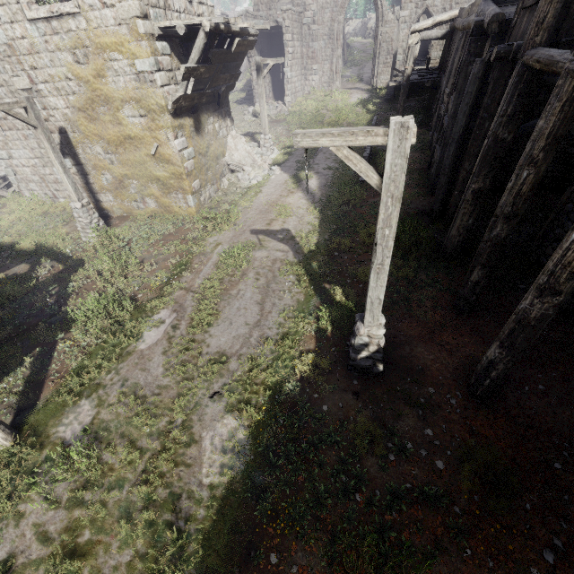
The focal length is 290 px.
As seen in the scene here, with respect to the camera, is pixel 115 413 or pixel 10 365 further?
pixel 10 365

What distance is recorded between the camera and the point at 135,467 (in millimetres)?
5125

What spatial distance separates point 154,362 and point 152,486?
2.73 meters

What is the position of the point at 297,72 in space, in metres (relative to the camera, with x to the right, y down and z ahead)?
(0.95, -19.82, 26.48)

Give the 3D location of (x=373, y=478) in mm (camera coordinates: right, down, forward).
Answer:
(1450, 3208, 4809)

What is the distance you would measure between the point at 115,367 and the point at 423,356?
721 centimetres

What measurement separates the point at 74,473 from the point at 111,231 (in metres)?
9.75

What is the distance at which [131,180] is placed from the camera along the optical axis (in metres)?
12.4

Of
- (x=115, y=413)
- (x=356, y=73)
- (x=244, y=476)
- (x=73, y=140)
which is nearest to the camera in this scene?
(x=244, y=476)

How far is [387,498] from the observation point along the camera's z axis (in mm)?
4523

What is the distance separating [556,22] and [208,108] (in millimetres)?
11943

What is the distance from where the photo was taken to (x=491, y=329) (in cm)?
678

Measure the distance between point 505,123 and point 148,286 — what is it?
10.7 meters

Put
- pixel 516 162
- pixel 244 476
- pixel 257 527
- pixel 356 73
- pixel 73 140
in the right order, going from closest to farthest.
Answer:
pixel 257 527
pixel 244 476
pixel 516 162
pixel 73 140
pixel 356 73

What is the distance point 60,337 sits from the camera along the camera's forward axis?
8258mm

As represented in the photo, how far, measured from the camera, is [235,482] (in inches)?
191

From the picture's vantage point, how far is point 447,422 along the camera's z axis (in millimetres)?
5371

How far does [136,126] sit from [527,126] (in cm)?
1291

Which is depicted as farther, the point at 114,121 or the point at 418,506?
the point at 114,121

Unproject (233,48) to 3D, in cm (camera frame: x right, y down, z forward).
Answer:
(-209, -935, 1127)

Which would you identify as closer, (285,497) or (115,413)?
(285,497)

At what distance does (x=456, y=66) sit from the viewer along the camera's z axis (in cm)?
1151

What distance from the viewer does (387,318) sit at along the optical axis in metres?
7.43
